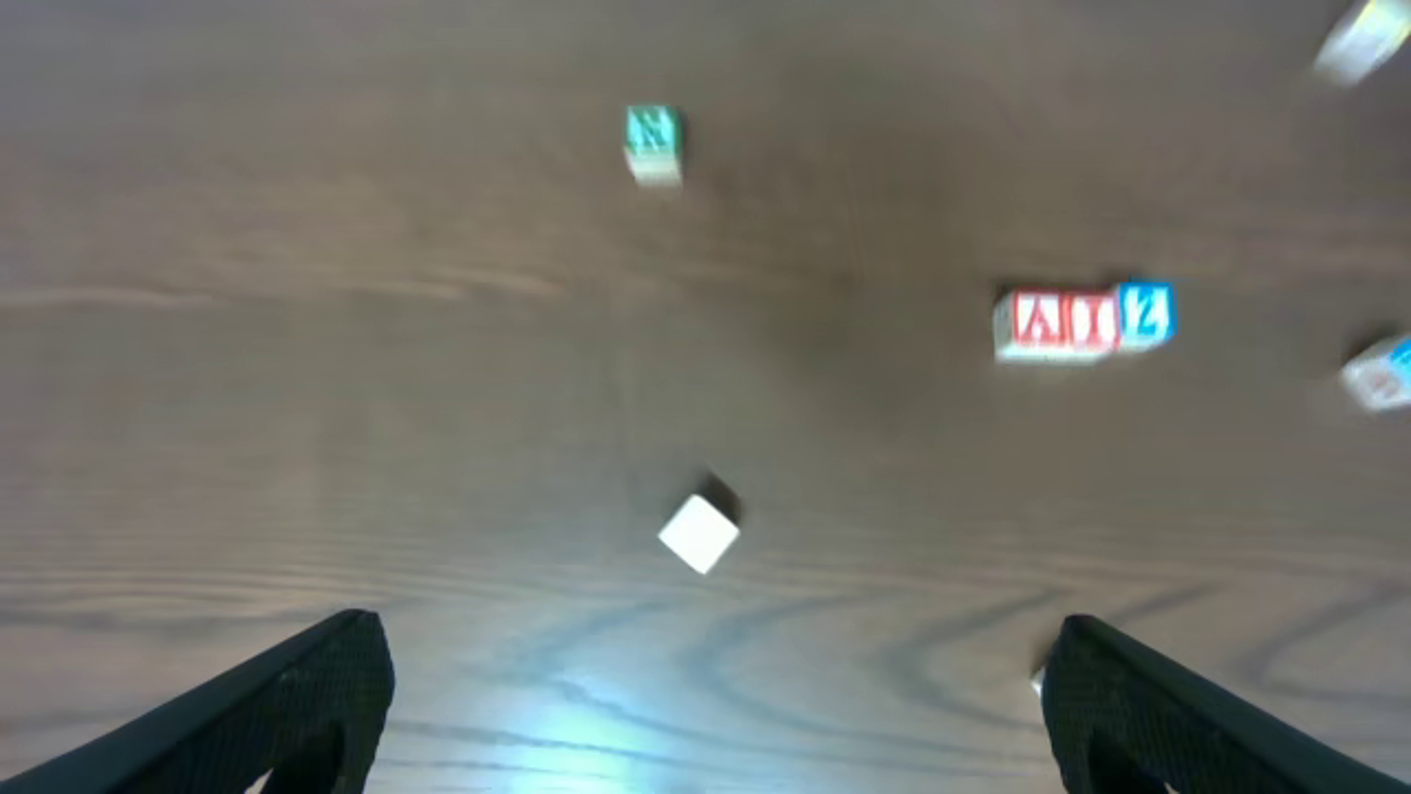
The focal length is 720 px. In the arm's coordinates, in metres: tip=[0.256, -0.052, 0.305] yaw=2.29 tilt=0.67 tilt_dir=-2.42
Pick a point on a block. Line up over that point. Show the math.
Block: pixel (653, 120)
Going straight down, the gripper lands at: (708, 577)
Offset right in the picture: about -0.036 m
Offset up in the picture: about 0.265 m
Picture right, in the arm's axes = (cos(yaw), sin(yaw)) = (cos(2.29), sin(2.29)) = (-0.659, 0.752)
Picture up, in the arm's axes = (-sin(yaw), cos(yaw)) = (-0.752, -0.659)
Move = offset right * picture right + offset up * picture up = -0.036 * (-0.659, 0.752) + 0.265 * (-0.752, -0.659) = (-0.176, -0.202) m
Goal = tip + move = (0.256, -0.052) + (-0.176, -0.202) = (0.080, -0.254) m
Distance to move = sqrt((-0.176)^2 + (-0.202)^2) = 0.268 m
Lined up already (within 0.02 m)? 0.268 >= 0.02, so no
